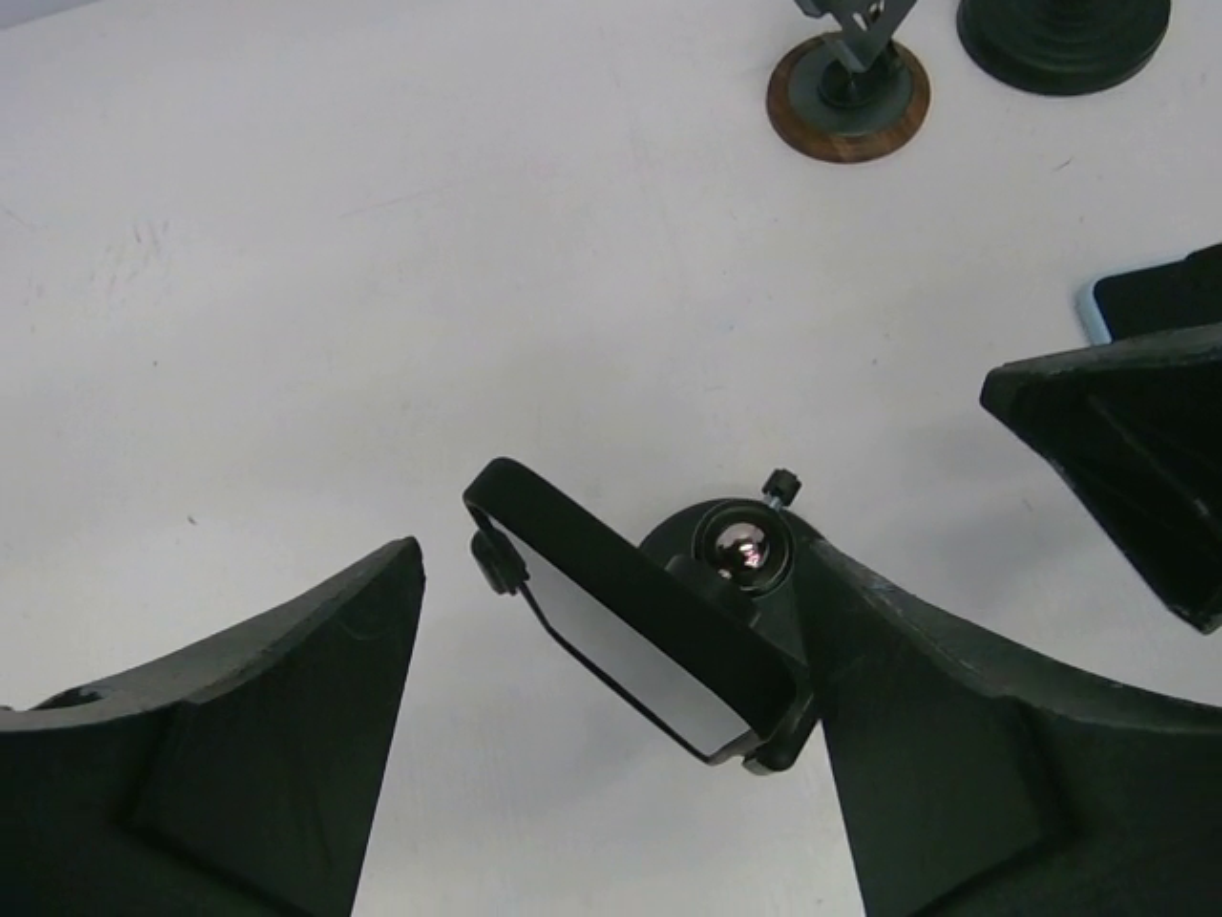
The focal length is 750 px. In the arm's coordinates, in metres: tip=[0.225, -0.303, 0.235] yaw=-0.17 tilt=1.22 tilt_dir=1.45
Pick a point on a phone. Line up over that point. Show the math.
Phone: pixel (1177, 295)
Going straight down, the gripper lands at: (606, 556)
Error right in the image ≈ 0.255 m
Error up in the image ≈ 0.170 m
Image right, in the arm's axes = (cos(yaw), sin(yaw)) = (cos(-0.17), sin(-0.17)) = (0.986, -0.169)
Image up, in the arm's axes = (-sin(yaw), cos(yaw)) = (0.169, 0.986)
Move = error right · image right + error up · image up = 0.255 · (0.986, -0.169) + 0.170 · (0.169, 0.986) = (0.280, 0.125) m
New position = tip + move = (0.225, -0.303) + (0.280, 0.125) = (0.505, -0.178) m
Distance to move = √(0.280² + 0.125²) = 0.307 m
Lined up already (within 0.02 m)? 0.307 ≥ 0.02, so no
